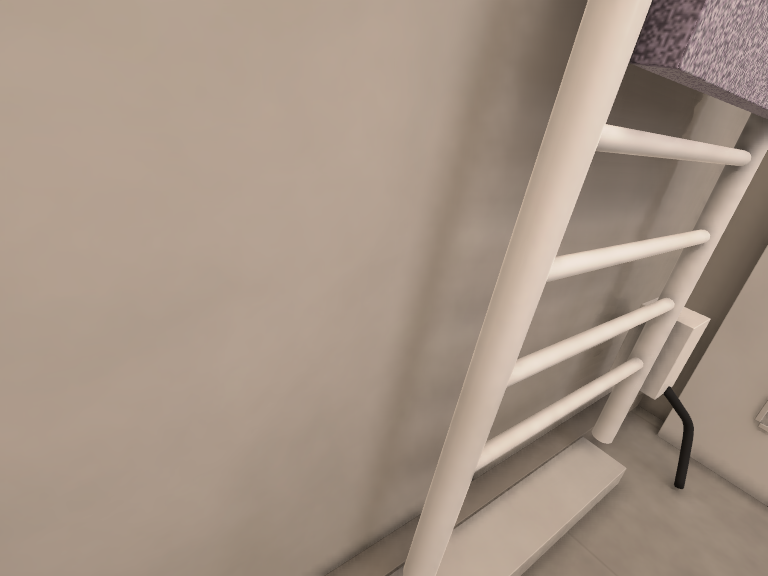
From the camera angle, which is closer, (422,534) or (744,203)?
(422,534)

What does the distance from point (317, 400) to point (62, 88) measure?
34.9 centimetres

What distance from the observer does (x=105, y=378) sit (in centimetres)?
32.8

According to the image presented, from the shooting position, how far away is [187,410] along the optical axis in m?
0.386

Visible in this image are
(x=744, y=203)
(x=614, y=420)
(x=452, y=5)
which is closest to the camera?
(x=452, y=5)

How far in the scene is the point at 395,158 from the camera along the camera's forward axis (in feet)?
1.335

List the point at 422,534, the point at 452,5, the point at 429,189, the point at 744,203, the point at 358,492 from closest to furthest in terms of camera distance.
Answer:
the point at 452,5, the point at 429,189, the point at 422,534, the point at 358,492, the point at 744,203

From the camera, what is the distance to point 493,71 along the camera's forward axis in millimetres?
436

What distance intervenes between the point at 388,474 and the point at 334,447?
157 mm

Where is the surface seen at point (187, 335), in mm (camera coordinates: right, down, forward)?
(-152, 37, 354)

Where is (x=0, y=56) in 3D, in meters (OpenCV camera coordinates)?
(-0.186, -0.112, 0.221)

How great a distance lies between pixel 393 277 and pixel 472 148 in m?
0.154

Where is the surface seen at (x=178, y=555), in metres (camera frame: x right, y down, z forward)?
(-0.206, 0.269, 0.459)

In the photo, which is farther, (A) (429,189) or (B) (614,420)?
(B) (614,420)

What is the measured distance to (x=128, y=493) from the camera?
1.265 feet

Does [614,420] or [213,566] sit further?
[614,420]

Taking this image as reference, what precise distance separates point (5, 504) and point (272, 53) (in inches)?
14.32

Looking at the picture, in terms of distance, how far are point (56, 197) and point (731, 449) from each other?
1401 millimetres

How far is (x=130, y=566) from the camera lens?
424 millimetres

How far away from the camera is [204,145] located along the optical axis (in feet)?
0.982

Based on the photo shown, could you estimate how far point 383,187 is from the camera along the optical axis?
413 millimetres

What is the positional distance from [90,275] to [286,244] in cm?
13.9

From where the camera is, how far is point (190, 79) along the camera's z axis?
0.277 metres
